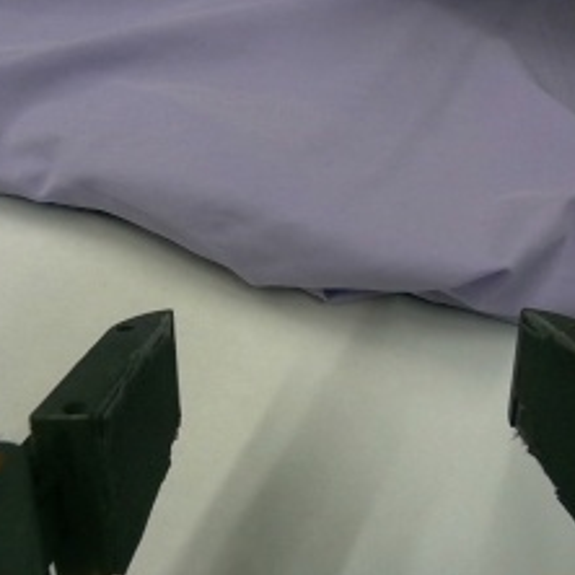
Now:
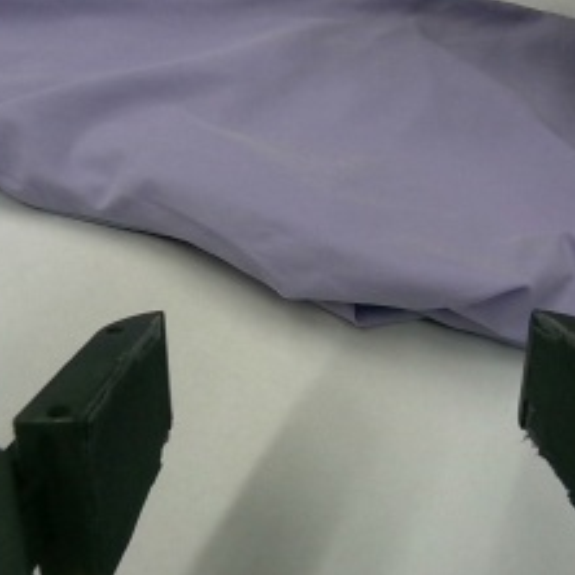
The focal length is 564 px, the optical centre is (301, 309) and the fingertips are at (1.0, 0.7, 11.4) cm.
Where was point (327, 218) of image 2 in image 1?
[292, 193]
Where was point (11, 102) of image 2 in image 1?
out of view
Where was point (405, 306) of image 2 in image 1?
[380, 289]
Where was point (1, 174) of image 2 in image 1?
out of view
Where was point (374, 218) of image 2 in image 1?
[343, 189]
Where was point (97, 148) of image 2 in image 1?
[34, 131]
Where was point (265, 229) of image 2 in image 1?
[224, 218]
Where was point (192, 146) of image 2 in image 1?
[141, 123]
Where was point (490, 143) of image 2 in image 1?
[471, 99]
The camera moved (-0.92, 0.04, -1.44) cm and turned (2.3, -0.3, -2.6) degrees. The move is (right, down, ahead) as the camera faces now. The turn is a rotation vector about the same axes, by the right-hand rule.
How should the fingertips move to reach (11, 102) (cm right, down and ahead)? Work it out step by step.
Match in image 1: out of view, so can't triangulate
Depth by eye ≈ 19.1 cm
Right of the camera = (x − centre x) × depth / focal length = (11 − 301) × 19.1 / 564 = -9.8 cm
Down from the camera = (y − centre y) × depth / focal length = (102 − 309) × 19.1 / 564 = -7.0 cm
From the fingertips = (right, down, depth) − fingertips = (-9.8, -7.0, 19.1) − (1.0, 0.7, 11.4) = (-10.8, -7.7, 7.7) cm
Between the fingers? no
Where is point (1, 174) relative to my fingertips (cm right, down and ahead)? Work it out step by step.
Match in image 1: out of view, so can't triangulate
Depth by eye ≈ 18.8 cm
Right of the camera = (x − centre x) × depth / focal length = (1 − 301) × 18.8 / 564 = -10.0 cm
Down from the camera = (y − centre y) × depth / focal length = (174 − 309) × 18.8 / 564 = -4.5 cm
From the fingertips = (right, down, depth) − fingertips = (-10.0, -4.5, 18.8) − (1.0, 0.7, 11.4) = (-11.0, -5.2, 7.4) cm
Between the fingers? no
